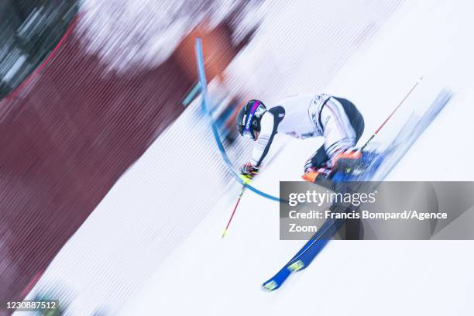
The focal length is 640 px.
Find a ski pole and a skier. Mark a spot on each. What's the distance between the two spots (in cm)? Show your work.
Ski pole: pixel (392, 113), depth ≈ 405.5 cm
Skier: pixel (304, 126), depth ≈ 407.1 cm
Difference in the image plane ≈ 56.0 cm
Depth difference = 407.1 - 405.5 = 1.6 cm
Total distance = sqrt(difference in the image plane^2 + depth difference^2) = sqrt(56.0^2 + 1.6^2) = 56.0 cm
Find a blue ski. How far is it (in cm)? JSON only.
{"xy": [370, 174], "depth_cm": 406.3}
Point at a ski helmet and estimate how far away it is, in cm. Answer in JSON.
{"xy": [250, 118], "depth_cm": 408.1}
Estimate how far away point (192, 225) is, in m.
4.164
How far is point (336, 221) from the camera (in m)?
4.085
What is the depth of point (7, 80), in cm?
416.2
